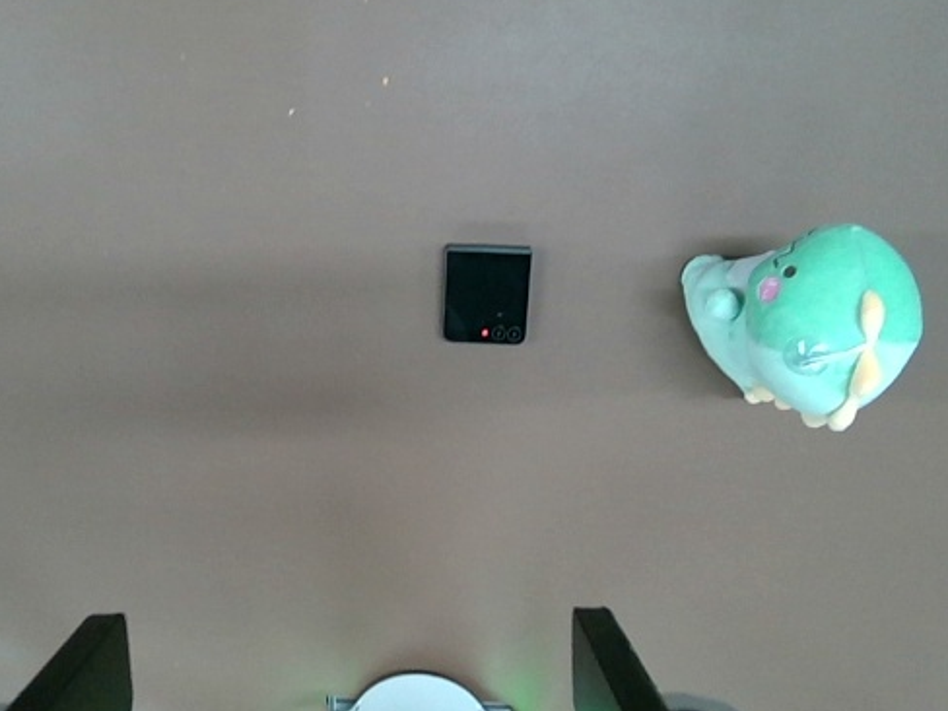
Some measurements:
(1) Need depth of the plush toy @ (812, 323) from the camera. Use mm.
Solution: 465 millimeters.
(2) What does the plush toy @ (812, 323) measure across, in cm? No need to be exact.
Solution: 15 centimeters.
